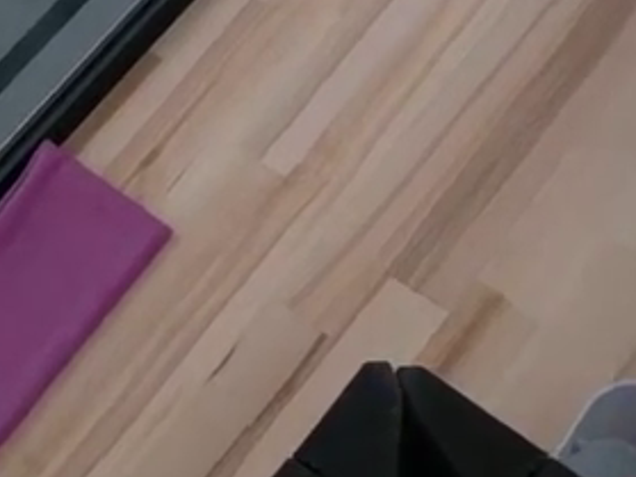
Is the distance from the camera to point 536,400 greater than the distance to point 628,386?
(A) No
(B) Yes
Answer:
B
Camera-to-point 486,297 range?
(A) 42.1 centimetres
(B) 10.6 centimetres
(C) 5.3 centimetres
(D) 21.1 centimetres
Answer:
A
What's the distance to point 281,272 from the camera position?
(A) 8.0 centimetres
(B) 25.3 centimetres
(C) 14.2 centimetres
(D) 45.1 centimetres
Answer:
D
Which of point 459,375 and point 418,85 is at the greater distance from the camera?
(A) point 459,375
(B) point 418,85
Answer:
B
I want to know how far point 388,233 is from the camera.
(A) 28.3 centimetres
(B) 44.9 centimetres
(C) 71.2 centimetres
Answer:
B
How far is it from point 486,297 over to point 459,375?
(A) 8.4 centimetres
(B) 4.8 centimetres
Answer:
B
